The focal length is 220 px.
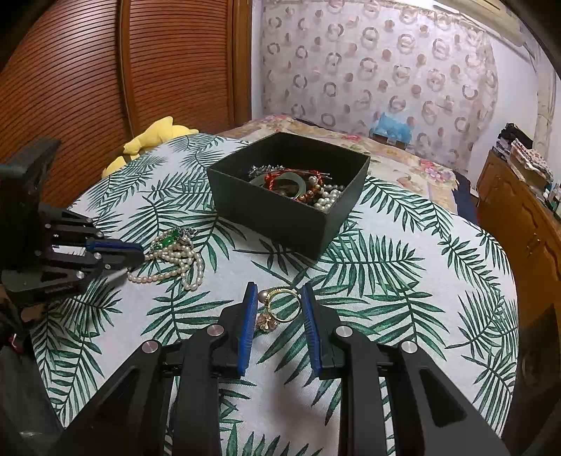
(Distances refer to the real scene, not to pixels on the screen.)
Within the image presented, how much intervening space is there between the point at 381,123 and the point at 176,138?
1.834m

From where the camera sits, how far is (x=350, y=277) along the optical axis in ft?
0.576

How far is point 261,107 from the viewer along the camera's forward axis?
6.891 feet

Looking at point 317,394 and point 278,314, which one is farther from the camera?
point 278,314

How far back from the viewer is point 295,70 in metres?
1.649

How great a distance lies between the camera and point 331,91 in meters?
1.645

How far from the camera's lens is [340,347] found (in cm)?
7.2

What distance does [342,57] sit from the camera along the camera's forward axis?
1.369 metres

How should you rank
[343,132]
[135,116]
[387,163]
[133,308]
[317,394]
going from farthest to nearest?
[343,132], [387,163], [135,116], [133,308], [317,394]

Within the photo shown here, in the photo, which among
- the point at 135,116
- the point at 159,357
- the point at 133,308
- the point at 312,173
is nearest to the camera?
the point at 159,357

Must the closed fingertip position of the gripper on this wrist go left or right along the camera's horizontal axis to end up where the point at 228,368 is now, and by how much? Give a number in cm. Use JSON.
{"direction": "left", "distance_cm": 1.9}

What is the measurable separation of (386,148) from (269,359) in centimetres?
135.5

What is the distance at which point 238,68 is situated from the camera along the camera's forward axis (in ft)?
3.557

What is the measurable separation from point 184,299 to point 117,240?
0.090 m

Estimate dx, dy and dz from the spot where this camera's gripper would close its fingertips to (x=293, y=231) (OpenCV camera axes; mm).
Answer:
(10, -41, 48)

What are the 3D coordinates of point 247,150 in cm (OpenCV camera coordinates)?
(-3.6, -9.9, 23.3)

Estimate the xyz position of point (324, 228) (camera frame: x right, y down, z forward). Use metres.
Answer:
(0.034, -0.006, 0.157)

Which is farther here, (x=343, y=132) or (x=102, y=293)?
(x=343, y=132)

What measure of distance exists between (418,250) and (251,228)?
17.7 centimetres

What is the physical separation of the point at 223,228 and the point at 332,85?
2.043m

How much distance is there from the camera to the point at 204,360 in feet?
0.202

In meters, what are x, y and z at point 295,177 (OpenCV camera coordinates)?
(0.016, -0.062, 0.222)

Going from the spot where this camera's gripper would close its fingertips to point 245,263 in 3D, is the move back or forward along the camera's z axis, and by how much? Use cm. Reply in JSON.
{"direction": "forward", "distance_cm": 5.8}

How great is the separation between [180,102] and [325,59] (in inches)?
56.56

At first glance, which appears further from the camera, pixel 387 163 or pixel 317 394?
pixel 387 163

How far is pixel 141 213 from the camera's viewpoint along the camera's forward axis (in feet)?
0.780

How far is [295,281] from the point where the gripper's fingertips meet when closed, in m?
0.046
